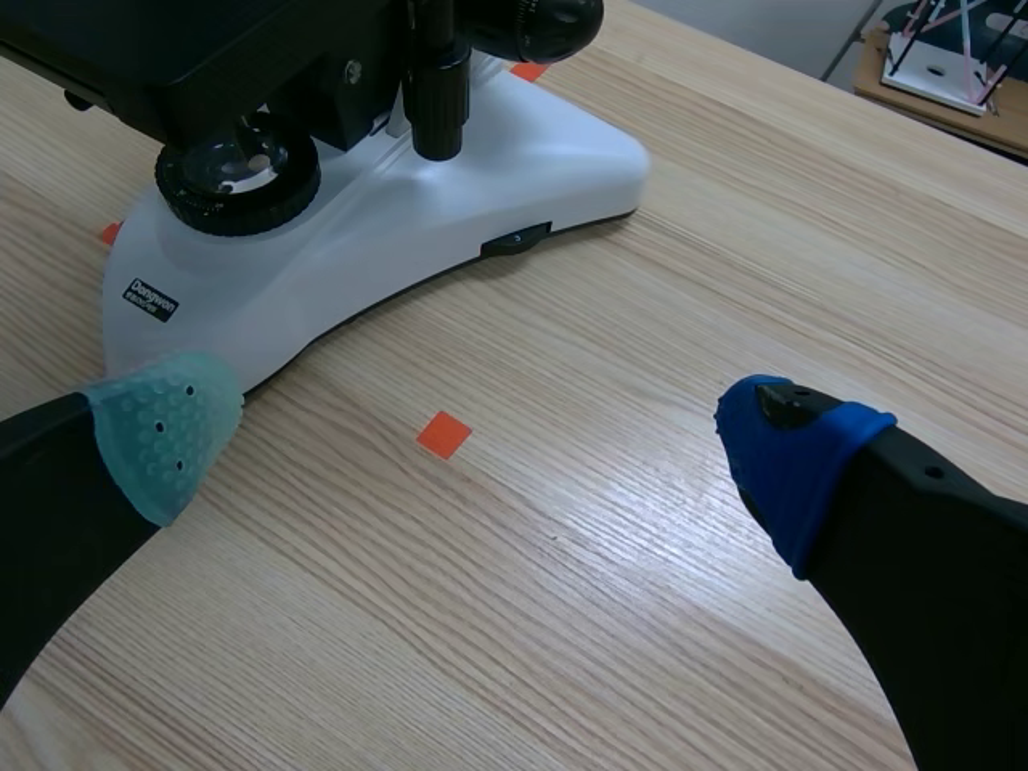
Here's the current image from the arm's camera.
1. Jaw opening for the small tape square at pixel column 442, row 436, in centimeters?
about 1.9 centimeters
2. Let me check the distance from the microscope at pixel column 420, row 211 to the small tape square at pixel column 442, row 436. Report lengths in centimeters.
about 10.6 centimeters
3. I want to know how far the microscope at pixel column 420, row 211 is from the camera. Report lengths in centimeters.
about 29.2 centimeters
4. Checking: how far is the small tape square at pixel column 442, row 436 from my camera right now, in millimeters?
about 299 millimeters
